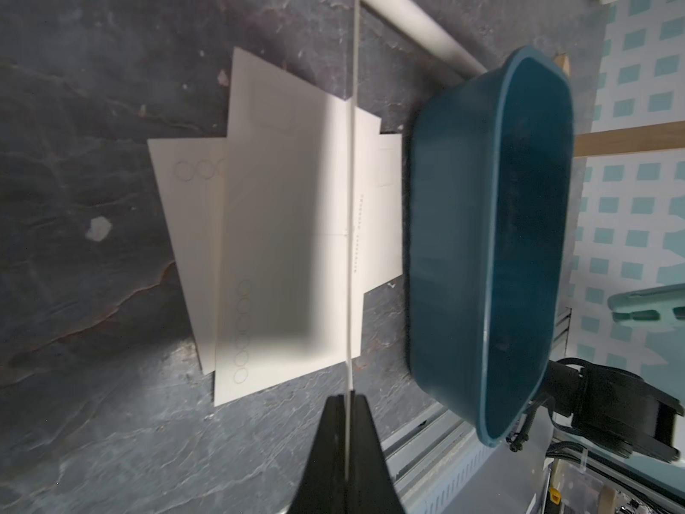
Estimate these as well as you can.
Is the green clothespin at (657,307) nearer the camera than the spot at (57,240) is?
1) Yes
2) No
2
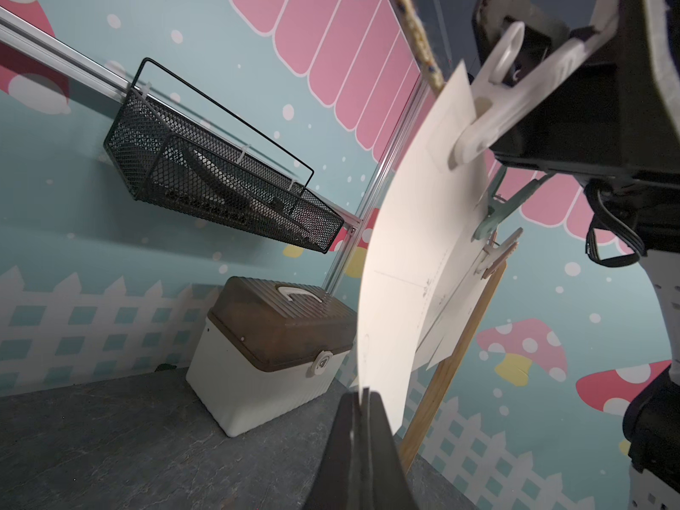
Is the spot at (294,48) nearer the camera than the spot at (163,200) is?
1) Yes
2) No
2
